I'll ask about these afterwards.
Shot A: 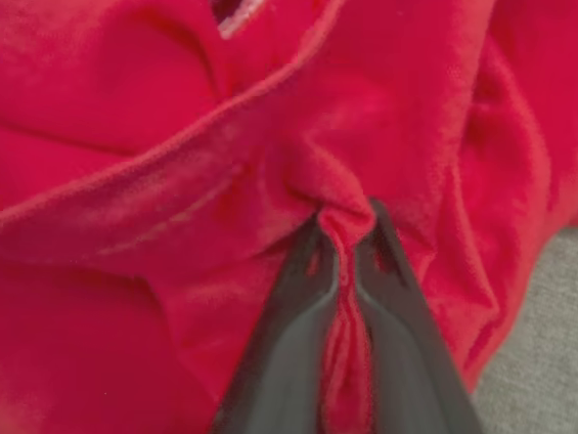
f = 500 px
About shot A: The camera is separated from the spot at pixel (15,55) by 82 millimetres.
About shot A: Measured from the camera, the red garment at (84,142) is 88 millimetres away.
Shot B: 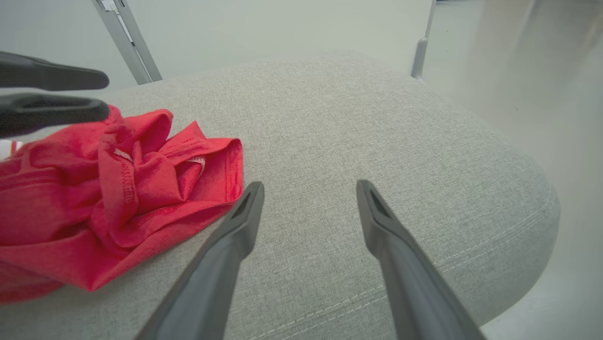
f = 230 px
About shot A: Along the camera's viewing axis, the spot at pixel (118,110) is 86 millimetres out.
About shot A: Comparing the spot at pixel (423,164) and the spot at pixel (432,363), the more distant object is the spot at pixel (423,164).
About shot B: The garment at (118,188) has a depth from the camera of 149 millimetres.
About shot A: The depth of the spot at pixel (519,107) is 100 millimetres.
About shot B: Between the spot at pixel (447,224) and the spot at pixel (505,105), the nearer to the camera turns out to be the spot at pixel (447,224).
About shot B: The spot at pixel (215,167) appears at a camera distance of 217 millimetres.
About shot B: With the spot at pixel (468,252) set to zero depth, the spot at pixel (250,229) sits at -101 millimetres.
